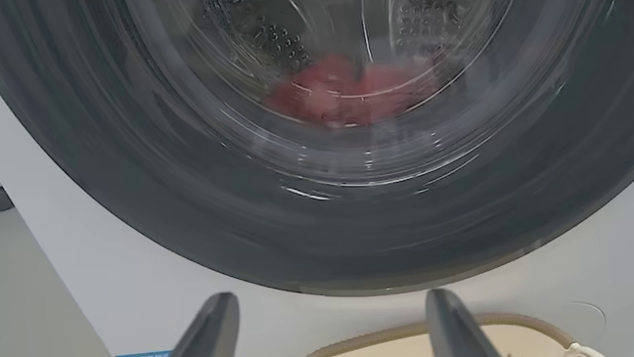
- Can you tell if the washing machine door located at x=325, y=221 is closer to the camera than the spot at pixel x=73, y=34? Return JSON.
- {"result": false}
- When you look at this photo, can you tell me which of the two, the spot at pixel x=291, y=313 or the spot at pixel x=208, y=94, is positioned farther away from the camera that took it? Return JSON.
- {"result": "spot at pixel x=291, y=313"}
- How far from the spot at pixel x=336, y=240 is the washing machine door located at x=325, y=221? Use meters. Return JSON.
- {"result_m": 0.017}
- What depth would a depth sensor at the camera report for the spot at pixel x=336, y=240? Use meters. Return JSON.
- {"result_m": 0.368}
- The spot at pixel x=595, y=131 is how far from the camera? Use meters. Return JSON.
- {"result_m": 0.319}
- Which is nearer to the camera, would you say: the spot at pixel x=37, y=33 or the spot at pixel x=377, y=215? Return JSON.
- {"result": "spot at pixel x=37, y=33"}
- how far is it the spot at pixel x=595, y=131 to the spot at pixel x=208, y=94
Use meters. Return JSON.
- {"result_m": 0.269}
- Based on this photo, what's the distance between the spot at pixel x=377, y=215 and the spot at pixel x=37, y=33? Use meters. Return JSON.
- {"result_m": 0.247}
